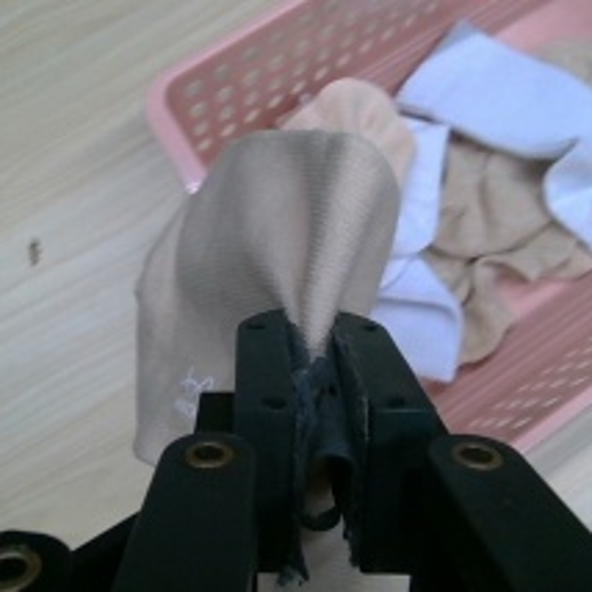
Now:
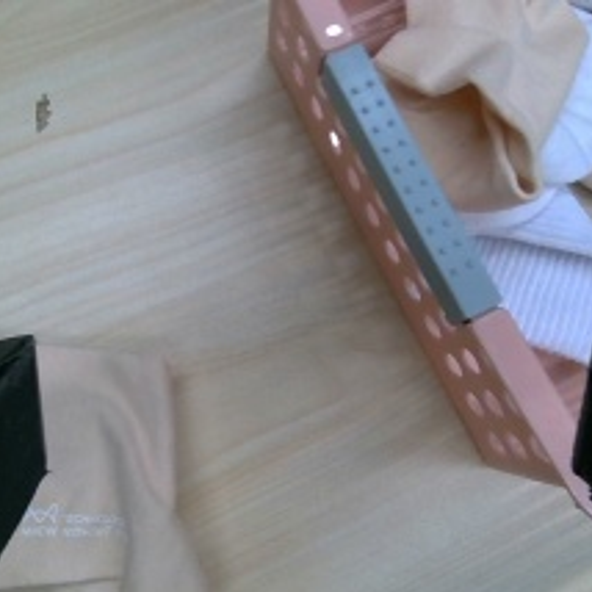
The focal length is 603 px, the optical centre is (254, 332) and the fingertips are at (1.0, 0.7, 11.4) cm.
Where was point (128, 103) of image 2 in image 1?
[95, 235]
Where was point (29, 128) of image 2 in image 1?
[25, 265]
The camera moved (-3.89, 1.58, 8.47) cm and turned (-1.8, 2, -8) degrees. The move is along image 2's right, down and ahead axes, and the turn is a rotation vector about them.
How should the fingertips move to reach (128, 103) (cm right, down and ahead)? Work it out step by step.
Same point in image 1: (95, 235)
Lens distortion: small
With the camera's turn undone = (95, 235) rotated by (1.8, -2, 8) degrees = (88, 191)
Disparity in y = 191 − 103 = 88 px
Pixels from centre = 191 − 332 = -141 px
Depth = (focal length × move down − pixels from centre × move ahead) / disparity = (603 × 1.58 − (-141) × 8.47) / 88 = (952.74 − (-1194.27)) / 88 = 2147.01 / 88 = 24.4 cm
Right of the camera = (x − centre x) × depth / focal length = (128 − 254) × 24.4 / 603 = -5.1 cm
Down from the camera = (y − centre y) × depth / focal length = (103 − 332) × 24.4 / 603 = -9.3 cm
Offset = (right, down, depth) − fingertips = (-5.1, -9.3, 24.4) − (1.0, 0.7, 11.4) = (-6.1, -10.0, 13.0) cm
If I closed now, would that point be between the fingertips? no
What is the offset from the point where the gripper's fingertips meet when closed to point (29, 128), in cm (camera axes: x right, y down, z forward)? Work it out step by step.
Same point in image 1: (25, 265)
Lens distortion: small
With the camera's turn undone = (25, 265) rotated by (1.8, -2, 8) degrees = (13, 211)
Disparity in y = 211 − 128 = 83 px
Pixels from centre = 211 − 332 = -121 px
Depth = (focal length × move down − pixels from centre × move ahead) / disparity = (603 × 1.58 − (-121) × 8.47) / 83 = (952.74 − (-1024.87)) / 83 = 1977.61 / 83 = 23.8 cm
Right of the camera = (x − centre x) × depth / focal length = (29 − 254) × 23.8 / 603 = -8.9 cm
Down from the camera = (y − centre y) × depth / focal length = (128 − 332) × 23.8 / 603 = -8.1 cm
Offset = (right, down, depth) − fingertips = (-8.9, -8.1, 23.8) − (1.0, 0.7, 11.4) = (-9.9, -8.8, 12.4) cm
If I closed now, would that point be between the fingertips? no
